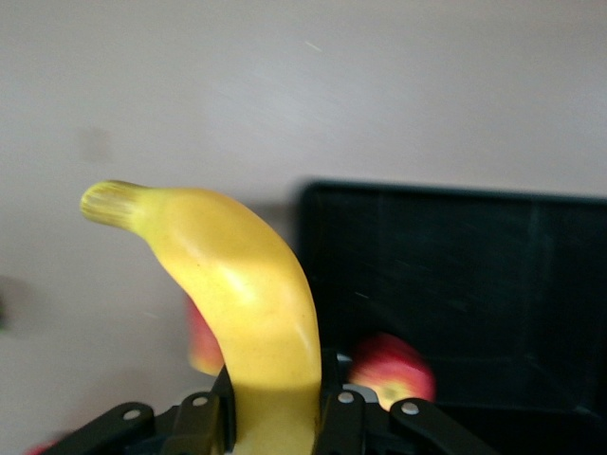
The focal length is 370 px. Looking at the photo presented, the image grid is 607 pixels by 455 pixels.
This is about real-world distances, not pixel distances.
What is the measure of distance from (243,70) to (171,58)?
0.207 feet

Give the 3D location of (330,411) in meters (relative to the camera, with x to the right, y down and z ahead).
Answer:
(0.007, 0.054, 0.109)

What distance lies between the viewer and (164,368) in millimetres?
376

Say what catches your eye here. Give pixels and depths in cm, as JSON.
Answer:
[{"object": "red-and-yellow mango-like fruit", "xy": [202, 341], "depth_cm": 31.4}, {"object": "apple", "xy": [394, 367], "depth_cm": 30.1}, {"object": "banana", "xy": [236, 293], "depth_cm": 11.1}, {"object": "box", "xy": [474, 275], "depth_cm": 35.0}]

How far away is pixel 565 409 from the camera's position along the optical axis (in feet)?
1.23

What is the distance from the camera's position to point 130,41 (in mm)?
313

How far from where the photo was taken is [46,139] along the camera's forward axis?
331 mm

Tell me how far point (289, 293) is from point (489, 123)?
290 mm

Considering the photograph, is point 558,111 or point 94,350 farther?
point 94,350

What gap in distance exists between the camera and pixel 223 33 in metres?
0.31

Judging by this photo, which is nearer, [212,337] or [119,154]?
[212,337]

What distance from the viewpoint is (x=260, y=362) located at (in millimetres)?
115

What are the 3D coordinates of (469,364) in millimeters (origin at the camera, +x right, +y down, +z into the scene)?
(165, 134, 369)

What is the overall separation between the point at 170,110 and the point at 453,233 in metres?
0.28

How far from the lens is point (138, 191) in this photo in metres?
0.13

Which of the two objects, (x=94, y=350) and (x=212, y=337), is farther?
(x=94, y=350)

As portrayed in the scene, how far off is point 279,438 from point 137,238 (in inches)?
11.08

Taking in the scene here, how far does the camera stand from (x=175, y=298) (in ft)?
1.18
